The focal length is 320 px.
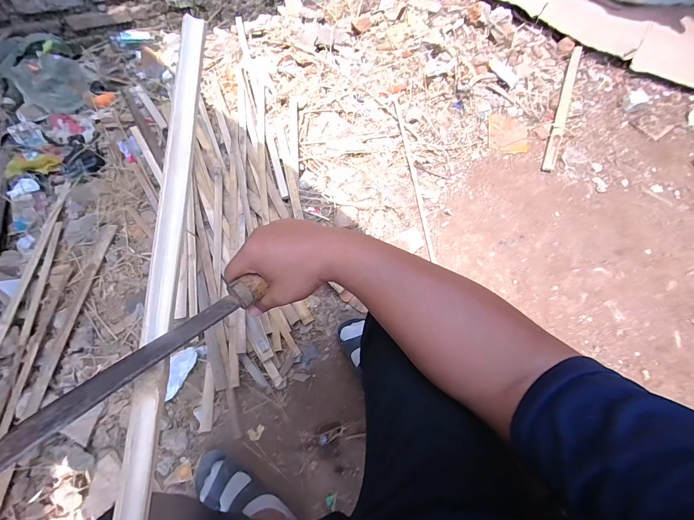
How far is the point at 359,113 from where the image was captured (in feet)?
3.395

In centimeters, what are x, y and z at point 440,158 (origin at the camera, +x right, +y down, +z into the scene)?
(29.6, -32.3, 100.8)

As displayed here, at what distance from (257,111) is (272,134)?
113 mm

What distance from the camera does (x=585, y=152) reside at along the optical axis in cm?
100.9

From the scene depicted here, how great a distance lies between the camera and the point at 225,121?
1027 millimetres

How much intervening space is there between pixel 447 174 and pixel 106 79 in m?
1.235

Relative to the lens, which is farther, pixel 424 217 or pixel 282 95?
pixel 282 95

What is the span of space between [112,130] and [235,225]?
1.837 ft

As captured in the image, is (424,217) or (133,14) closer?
(424,217)

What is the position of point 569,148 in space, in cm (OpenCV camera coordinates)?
(70.1, -35.2, 99.9)

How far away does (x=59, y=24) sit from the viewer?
108.8cm

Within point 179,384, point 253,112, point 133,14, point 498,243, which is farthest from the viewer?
point 133,14

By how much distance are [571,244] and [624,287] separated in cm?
15.6

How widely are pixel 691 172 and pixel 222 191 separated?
147.0 centimetres

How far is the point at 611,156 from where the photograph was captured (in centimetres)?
101.1

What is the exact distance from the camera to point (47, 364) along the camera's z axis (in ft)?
2.387

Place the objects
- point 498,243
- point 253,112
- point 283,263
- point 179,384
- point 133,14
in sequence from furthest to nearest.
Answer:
point 133,14 → point 253,112 → point 498,243 → point 179,384 → point 283,263

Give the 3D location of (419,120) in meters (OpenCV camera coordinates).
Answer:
(0.240, -0.459, 1.040)

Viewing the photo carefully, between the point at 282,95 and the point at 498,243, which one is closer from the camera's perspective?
the point at 498,243

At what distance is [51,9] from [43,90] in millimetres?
284

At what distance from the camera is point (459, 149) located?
3.362ft

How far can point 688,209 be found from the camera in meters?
0.921

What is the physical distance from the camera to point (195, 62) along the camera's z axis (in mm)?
367
